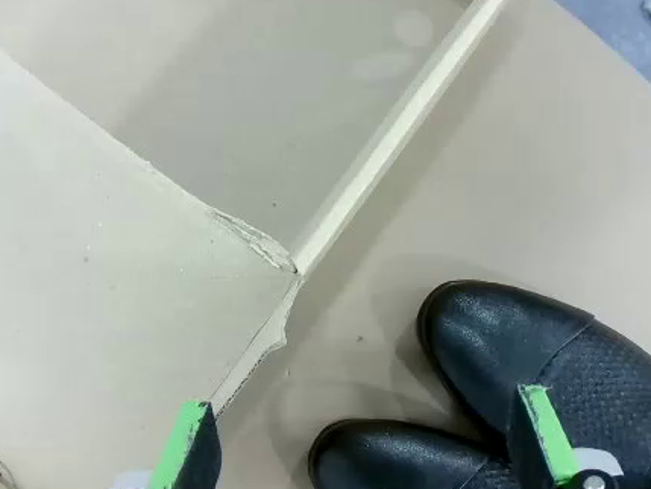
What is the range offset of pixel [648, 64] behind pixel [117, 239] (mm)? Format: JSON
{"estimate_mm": 1188}
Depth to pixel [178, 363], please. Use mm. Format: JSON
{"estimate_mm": 168}
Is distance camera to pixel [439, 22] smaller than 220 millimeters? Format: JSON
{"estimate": false}
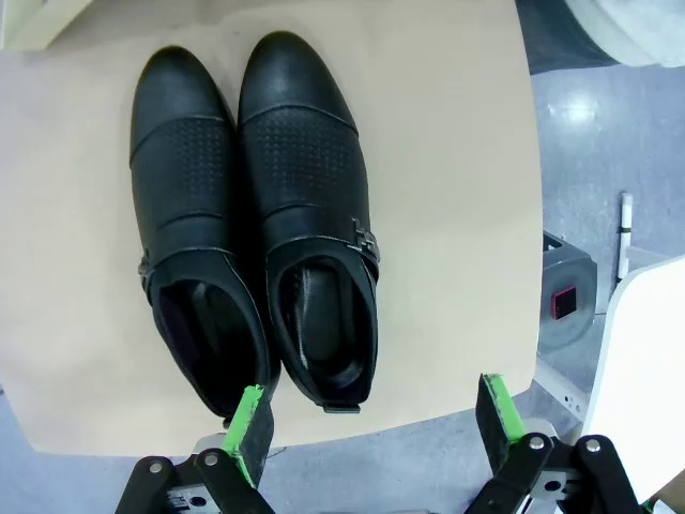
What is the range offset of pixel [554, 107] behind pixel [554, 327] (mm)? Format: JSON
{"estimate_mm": 273}
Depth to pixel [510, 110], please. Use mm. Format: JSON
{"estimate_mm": 308}
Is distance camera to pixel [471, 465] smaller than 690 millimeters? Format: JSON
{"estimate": false}
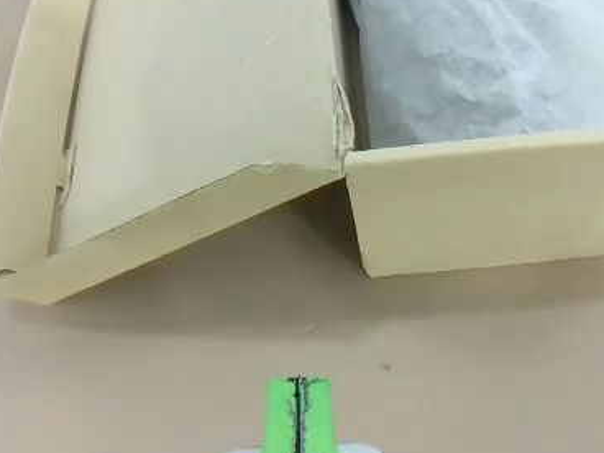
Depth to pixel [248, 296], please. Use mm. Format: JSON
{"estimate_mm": 294}
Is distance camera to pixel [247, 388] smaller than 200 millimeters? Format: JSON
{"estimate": false}
